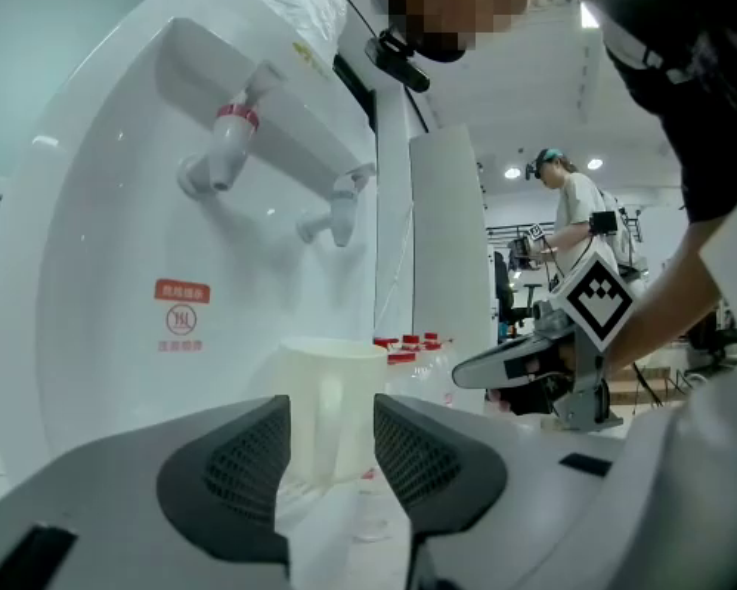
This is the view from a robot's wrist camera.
is the point at (x=473, y=283) nearer to camera compared to the point at (x=300, y=192)
(1) No
(2) Yes
1
Depth reading at the point at (x=200, y=401)?
(1) 2.7 in
(2) 4.2 in
2
Relative to the camera, is the point at (x=242, y=179) nearer than the point at (x=362, y=272)?
(1) Yes
(2) No
1
